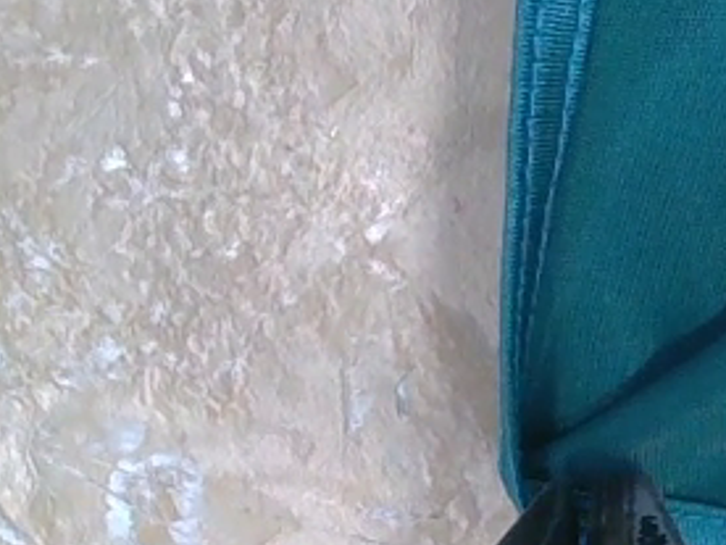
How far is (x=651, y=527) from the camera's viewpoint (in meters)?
0.121

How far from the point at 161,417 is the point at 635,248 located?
6.7cm

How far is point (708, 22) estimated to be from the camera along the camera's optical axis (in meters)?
0.125

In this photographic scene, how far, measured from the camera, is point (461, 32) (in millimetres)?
134

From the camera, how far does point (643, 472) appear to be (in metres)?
0.143

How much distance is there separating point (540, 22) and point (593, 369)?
44 mm

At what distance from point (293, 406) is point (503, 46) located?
0.056 meters

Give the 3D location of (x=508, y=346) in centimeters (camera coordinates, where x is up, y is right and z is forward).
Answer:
(-0.9, 1.8, 14.1)

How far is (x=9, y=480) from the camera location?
0.552ft

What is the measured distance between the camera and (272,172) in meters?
0.144

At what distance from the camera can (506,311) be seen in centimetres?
13.9

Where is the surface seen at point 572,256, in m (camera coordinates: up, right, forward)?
(0.002, 0.026, 0.137)

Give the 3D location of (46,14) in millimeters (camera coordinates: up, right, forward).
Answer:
(29, -34, 142)

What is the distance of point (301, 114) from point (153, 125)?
0.68 inches

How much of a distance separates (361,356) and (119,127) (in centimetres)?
4.0

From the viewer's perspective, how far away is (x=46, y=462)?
0.166 m

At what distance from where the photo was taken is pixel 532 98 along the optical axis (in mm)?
131

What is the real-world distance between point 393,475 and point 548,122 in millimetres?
55
